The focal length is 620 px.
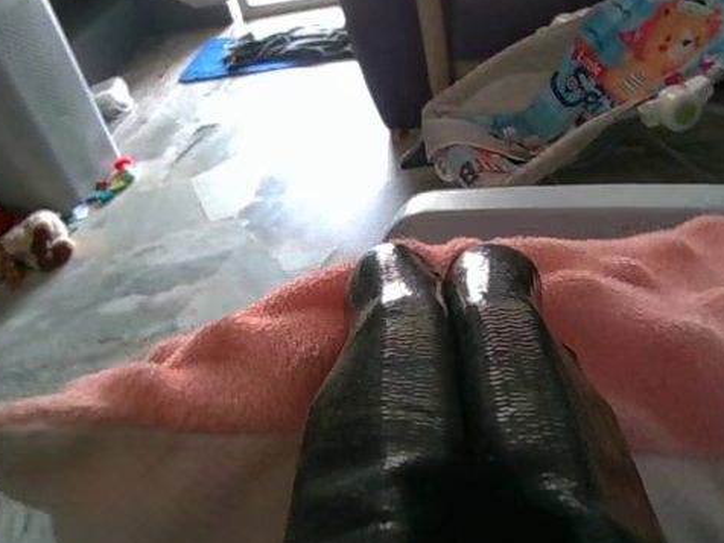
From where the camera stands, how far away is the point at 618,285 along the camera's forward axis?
0.104 metres

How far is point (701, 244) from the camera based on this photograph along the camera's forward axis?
13.4 cm

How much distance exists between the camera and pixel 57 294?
1380 millimetres

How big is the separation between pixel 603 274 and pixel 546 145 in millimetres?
1116

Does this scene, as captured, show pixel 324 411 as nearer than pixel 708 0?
Yes

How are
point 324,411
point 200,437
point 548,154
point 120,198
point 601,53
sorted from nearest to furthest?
point 324,411 < point 200,437 < point 548,154 < point 601,53 < point 120,198

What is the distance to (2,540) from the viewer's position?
99.5cm

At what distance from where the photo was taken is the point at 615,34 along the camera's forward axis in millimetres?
1171

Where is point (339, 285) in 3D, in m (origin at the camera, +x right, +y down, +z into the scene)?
(-0.004, 0.003, 0.115)

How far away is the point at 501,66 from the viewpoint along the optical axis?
1221mm

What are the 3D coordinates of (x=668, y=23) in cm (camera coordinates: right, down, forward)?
(58.0, -46.8, 111.3)

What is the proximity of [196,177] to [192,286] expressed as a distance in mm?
409

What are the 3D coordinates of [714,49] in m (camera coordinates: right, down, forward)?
(0.607, -0.382, 1.010)

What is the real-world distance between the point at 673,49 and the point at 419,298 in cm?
122.1

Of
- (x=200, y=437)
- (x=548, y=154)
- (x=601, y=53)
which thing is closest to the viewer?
(x=200, y=437)

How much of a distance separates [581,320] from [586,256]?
1.43 inches

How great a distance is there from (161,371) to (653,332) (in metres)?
0.078

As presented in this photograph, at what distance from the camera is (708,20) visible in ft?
3.464

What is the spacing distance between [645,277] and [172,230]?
1.435m

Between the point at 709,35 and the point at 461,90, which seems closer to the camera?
the point at 709,35

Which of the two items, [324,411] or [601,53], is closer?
[324,411]

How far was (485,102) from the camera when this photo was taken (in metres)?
1.224

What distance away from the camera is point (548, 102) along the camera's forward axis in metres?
1.202
